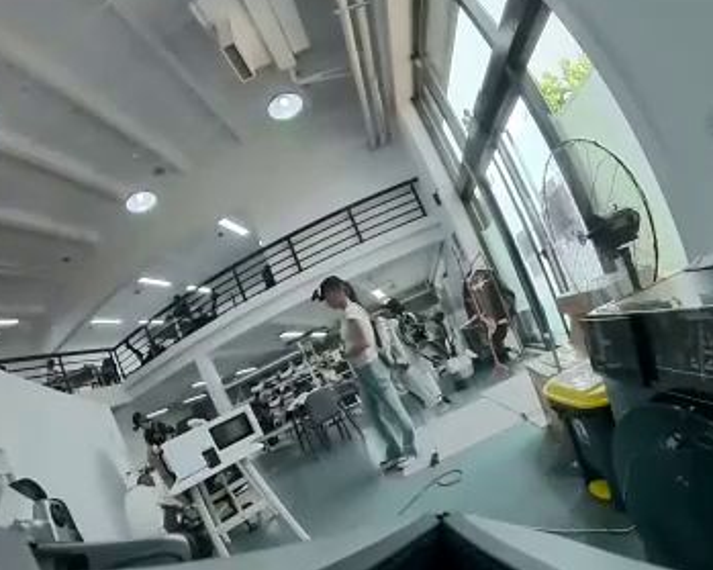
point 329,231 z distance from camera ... 610.0 cm
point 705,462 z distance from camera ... 20.2 cm
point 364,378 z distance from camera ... 222.6 cm
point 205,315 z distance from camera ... 674.7 cm
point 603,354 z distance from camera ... 48.0 cm
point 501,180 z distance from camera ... 302.6 cm
